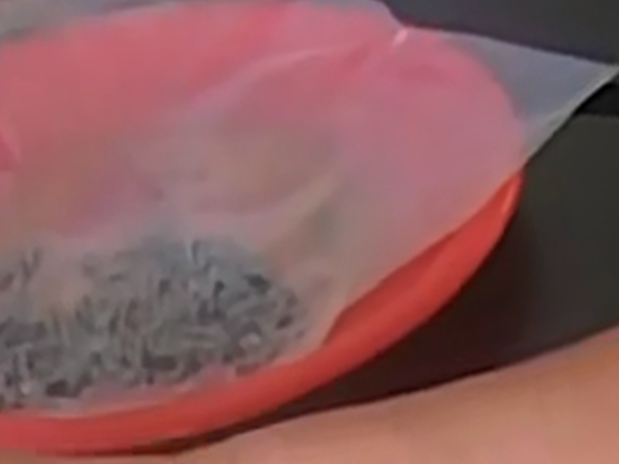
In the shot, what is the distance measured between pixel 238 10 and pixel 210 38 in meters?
0.018

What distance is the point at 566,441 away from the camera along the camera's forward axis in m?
0.301

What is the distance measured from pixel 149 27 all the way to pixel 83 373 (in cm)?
16.7

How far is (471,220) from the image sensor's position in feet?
1.512

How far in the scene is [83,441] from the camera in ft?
1.360

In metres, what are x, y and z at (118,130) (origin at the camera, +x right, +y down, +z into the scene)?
(-0.064, -0.034, 0.544)

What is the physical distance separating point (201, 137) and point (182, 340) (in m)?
0.103

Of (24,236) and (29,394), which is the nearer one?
(29,394)

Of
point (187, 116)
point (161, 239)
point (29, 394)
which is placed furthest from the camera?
point (187, 116)

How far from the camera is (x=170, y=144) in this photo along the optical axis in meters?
0.546

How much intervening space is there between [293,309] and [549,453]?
180 mm

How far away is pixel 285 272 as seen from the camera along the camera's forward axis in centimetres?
48.9

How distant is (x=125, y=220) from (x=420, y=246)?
10.2 cm

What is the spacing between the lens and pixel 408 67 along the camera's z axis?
53.1cm

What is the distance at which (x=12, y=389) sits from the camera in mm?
454

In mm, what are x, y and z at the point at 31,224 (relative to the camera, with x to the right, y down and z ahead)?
(-89, -2, 521)

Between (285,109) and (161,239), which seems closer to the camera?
(161,239)

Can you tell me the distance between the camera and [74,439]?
415 millimetres

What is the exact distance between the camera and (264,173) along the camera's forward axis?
20.96 inches

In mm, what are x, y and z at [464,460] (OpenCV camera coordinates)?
(29, 42, 293)

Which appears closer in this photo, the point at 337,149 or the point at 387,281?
the point at 387,281

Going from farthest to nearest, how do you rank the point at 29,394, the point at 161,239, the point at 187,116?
1. the point at 187,116
2. the point at 161,239
3. the point at 29,394
